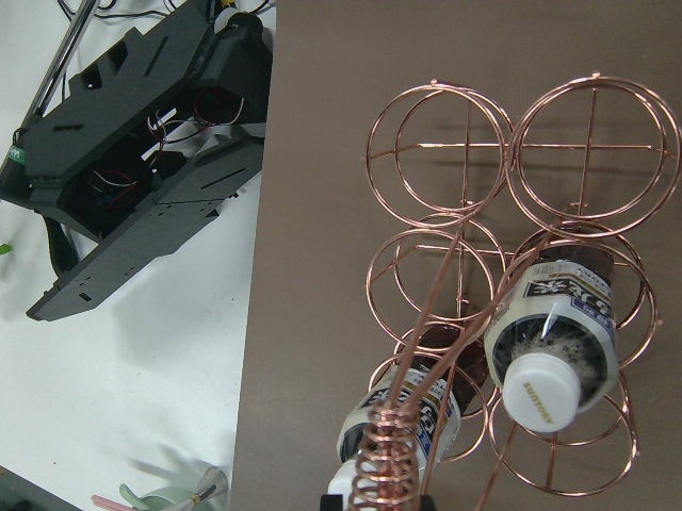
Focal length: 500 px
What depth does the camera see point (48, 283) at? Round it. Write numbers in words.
Seventy-nine centimetres
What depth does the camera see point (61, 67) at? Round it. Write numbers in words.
Seventy centimetres
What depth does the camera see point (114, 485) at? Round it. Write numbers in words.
Seventy-nine centimetres
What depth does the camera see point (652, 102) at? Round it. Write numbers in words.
Thirty-seven centimetres
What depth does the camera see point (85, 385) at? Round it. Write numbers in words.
Seventy-nine centimetres
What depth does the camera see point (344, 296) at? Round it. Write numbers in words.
Forty-nine centimetres
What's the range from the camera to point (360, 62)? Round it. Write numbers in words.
Forty-five centimetres
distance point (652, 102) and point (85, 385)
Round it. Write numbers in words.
Eighty-three centimetres
